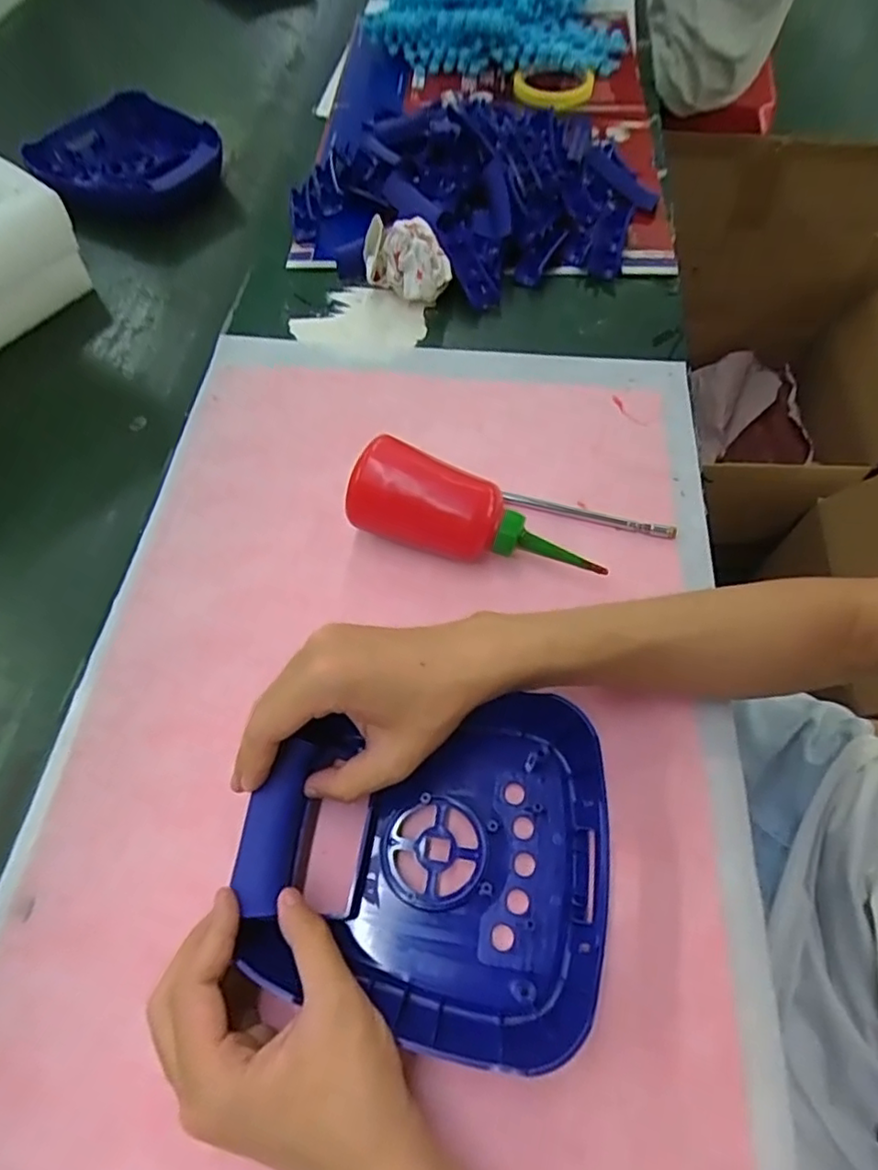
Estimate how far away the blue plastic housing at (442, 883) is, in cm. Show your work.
Edges: (520, 693), (520, 1075)
Physical size ~ 19.7 cm
Size in the image = 1075 - 693 = 382 px
Focal length ~ 620 px
Distance = focal length * physical size / size in the image = 620 * 19.7 / 382 = 32.0 cm
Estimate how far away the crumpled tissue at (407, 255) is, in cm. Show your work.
Edges: (415, 217), (415, 304)
Physical size ~ 7.6 cm
Size in the image = 304 - 217 = 87 px
Distance = focal length * physical size / size in the image = 620 * 7.6 / 87 = 54.2 cm
